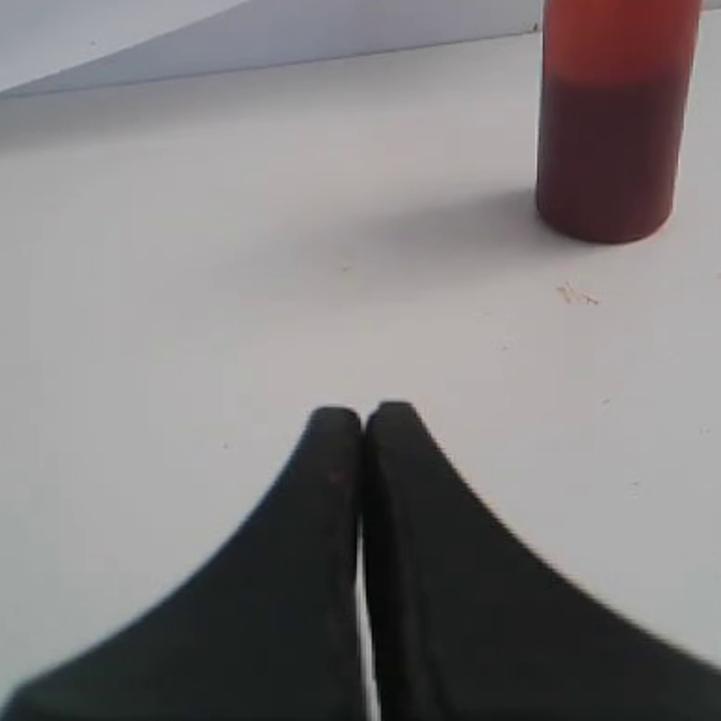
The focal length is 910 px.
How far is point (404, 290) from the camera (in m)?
0.440
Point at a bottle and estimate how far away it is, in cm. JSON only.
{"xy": [617, 82], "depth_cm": 41.9}
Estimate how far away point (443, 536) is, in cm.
8.6
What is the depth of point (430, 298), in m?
0.433
